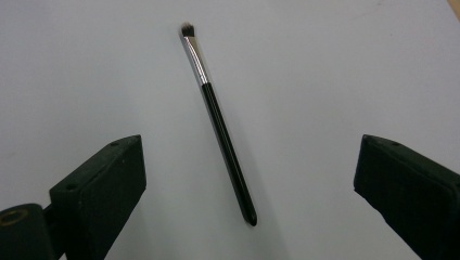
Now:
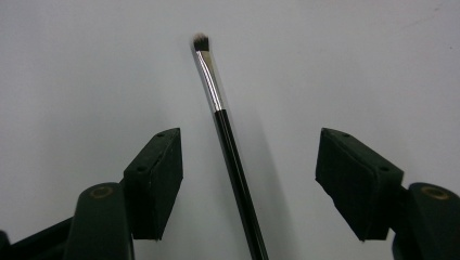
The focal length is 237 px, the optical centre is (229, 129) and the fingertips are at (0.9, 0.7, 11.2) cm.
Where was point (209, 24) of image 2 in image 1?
[194, 16]
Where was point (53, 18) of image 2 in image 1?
[58, 13]
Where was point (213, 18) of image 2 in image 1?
[197, 11]
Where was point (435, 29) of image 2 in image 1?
[379, 20]
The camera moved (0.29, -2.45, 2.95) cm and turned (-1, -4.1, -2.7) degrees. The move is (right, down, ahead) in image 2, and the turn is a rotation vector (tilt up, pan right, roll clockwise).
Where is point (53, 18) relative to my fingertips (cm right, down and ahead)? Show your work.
Match in image 1: (58, 13)
Lens distortion: small
With the camera's turn undone = (58, 13) rotated by (1, 4.1, 2.7) degrees = (87, 6)
Shift in x = 87 − 53 = 34 px
Pixels from centre = 87 − 229 = -142 px
Depth = (focal length × move right − pixels from centre × move ahead) ÷ shift = (237 × 0.29 − (-142) × 2.95) ÷ 34 = (68.73 − (-418.9)) ÷ 34 = 487.63 ÷ 34 = 14.3 cm
Right of the camera = (x − centre x) × depth ÷ focal length = (53 − 229) × 14.3 ÷ 237 = -10.6 cm
Down from the camera = (y − centre y) × depth ÷ focal length = (18 − 129) × 14.3 ÷ 237 = -6.7 cm
Offset = (right, down, depth) − fingertips = (-10.6, -6.7, 14.3) − (0.9, 0.7, 11.2) = (-11.5, -7.4, 3.1) cm
Would the fingertips close on that exact spot? no
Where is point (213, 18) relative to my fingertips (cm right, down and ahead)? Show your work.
Match in image 1: (197, 11)
Lens distortion: small, but the point shifts too little to triangulate reliably
Depth ≈ 16.1 cm
Right of the camera = (x − centre x) × depth ÷ focal length = (213 − 229) × 16.1 ÷ 237 = -1.1 cm
Down from the camera = (y − centre y) × depth ÷ focal length = (18 − 129) × 16.1 ÷ 237 = -7.5 cm
Offset = (right, down, depth) − fingertips = (-1.1, -7.5, 16.1) − (0.9, 0.7, 11.2) = (-2.0, -8.2, 4.9) cm
Would the fingertips close on that exact spot? no
